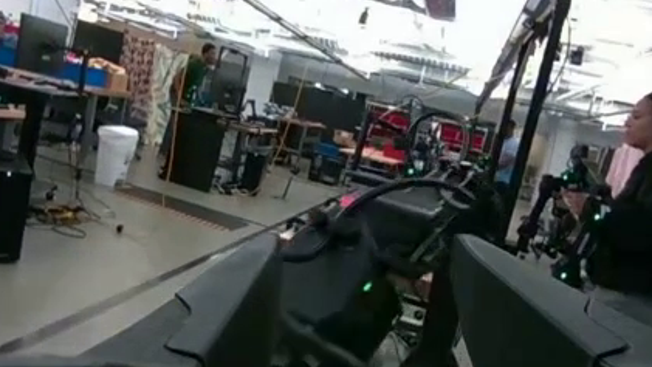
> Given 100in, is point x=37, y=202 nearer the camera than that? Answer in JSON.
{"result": false}
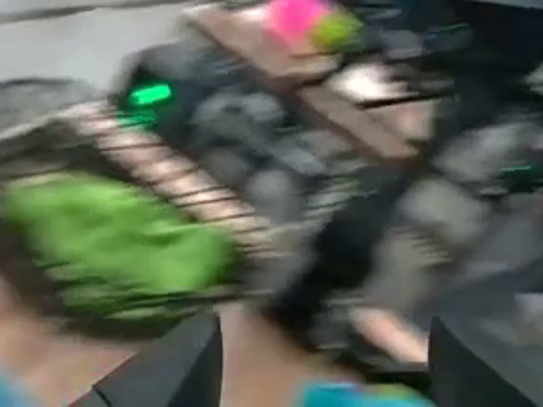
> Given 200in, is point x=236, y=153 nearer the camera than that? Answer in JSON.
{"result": true}
